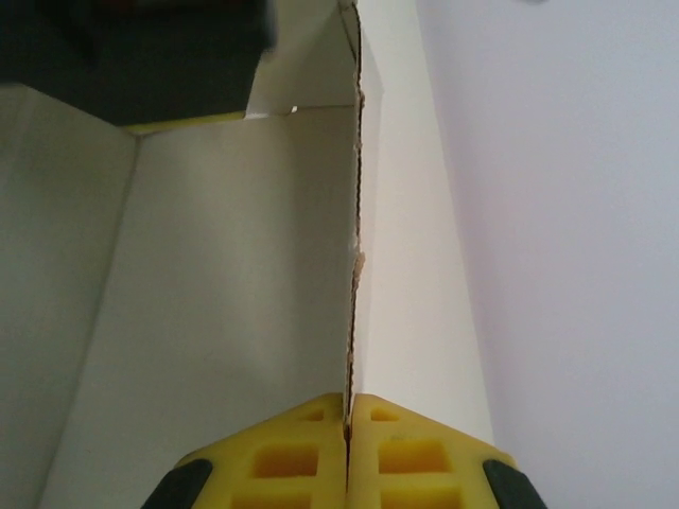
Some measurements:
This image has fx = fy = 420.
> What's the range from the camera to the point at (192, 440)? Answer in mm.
148 mm.
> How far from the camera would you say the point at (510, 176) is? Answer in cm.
56.4 cm.
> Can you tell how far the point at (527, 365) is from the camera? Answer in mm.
618 mm.
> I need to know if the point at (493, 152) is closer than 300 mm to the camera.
No.
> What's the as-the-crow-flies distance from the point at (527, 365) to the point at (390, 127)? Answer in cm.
43.5 cm.
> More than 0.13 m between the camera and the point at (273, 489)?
No.
